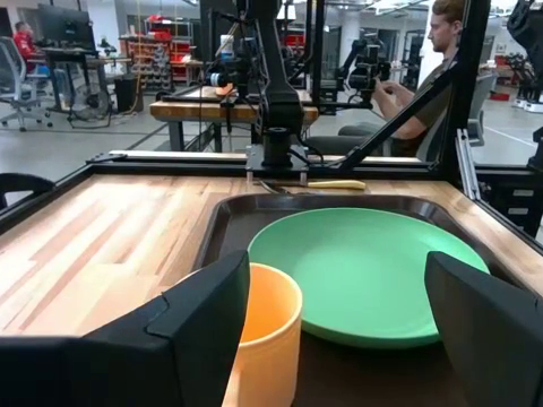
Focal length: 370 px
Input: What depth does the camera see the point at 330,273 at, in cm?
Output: About 42.9 cm.
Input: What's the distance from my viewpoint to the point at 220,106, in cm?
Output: About 175.8 cm.
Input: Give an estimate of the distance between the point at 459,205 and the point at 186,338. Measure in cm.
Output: About 67.4 cm.
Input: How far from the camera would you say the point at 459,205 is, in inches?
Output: About 25.0 in.
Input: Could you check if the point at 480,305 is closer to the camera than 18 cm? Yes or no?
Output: Yes.
